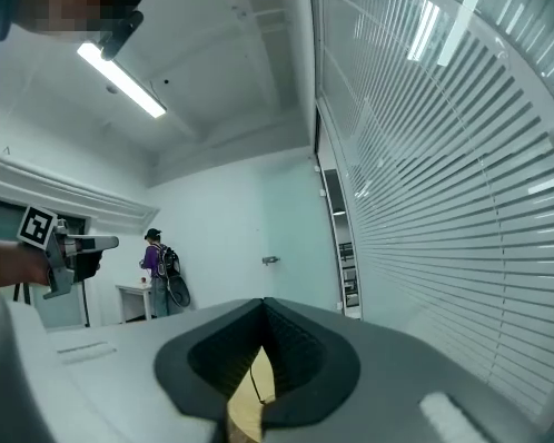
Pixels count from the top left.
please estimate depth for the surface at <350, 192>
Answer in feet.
3.4 feet
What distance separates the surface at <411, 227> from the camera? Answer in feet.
1.6 feet
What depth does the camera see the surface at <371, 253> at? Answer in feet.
2.8 feet
